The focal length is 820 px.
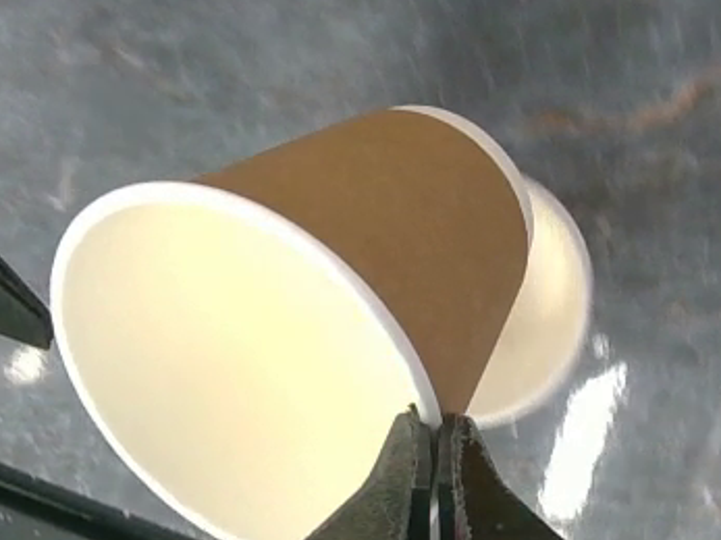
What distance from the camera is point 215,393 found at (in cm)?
19.5

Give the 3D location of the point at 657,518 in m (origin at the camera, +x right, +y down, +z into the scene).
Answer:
(0.148, 0.123, 0.384)

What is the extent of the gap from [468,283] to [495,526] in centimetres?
6.8

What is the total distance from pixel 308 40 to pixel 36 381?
255mm

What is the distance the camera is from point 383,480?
0.11m

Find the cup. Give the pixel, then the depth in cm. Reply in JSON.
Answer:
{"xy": [310, 302], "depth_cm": 20.5}

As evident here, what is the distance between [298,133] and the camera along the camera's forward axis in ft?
1.39

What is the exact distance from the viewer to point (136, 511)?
0.48 metres

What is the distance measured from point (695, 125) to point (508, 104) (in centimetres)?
8.7

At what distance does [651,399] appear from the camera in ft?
1.24

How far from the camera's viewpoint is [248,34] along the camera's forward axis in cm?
42.7

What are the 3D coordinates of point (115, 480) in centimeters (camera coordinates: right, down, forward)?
(-14.2, 12.4, 48.4)

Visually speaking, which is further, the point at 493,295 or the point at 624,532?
the point at 624,532

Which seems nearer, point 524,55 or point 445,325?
point 445,325

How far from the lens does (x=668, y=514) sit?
38.2cm

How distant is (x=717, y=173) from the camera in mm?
359

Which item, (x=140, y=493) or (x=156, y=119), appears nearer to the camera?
(x=156, y=119)

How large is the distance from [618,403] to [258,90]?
0.787 ft
